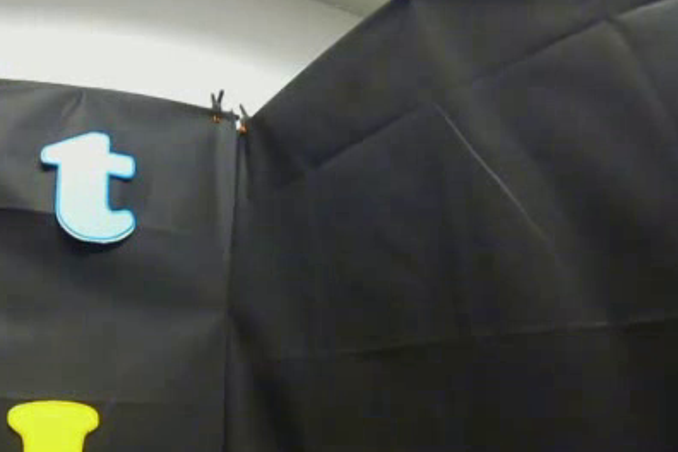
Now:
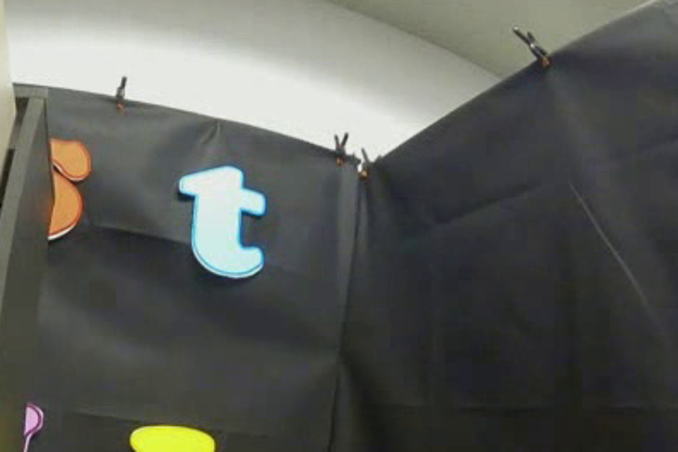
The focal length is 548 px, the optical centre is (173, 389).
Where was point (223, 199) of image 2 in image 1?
[88, 165]
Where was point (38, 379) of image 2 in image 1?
out of view
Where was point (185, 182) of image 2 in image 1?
[48, 152]
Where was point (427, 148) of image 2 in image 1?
[298, 93]
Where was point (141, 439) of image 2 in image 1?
[19, 417]
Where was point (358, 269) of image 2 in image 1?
[239, 225]
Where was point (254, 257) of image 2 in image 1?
[124, 220]
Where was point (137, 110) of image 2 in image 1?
[0, 87]
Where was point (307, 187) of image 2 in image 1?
[181, 147]
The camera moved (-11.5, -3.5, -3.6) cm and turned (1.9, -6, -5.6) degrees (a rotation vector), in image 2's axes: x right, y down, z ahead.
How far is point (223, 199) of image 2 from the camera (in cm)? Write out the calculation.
Match in image 1: (88, 165)
Lens distortion: too large to triangulate
Depth by eye ~ 104.8 cm
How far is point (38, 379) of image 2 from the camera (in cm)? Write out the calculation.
Match in image 1: out of view, so can't triangulate
Depth by eye ~ 92.5 cm
